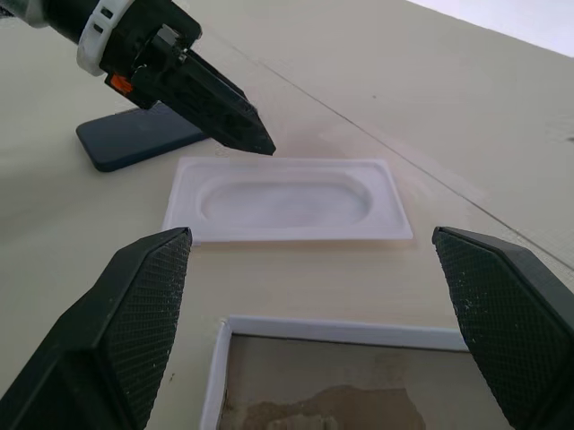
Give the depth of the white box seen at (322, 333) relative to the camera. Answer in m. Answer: 0.191 m
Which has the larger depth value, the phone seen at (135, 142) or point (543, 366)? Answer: the phone seen at (135, 142)
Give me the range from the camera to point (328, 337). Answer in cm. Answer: 19.1 cm
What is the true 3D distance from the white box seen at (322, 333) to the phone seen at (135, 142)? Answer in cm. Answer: 23.2 cm
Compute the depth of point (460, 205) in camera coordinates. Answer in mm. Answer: 288 mm
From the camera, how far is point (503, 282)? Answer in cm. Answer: 7.0 cm
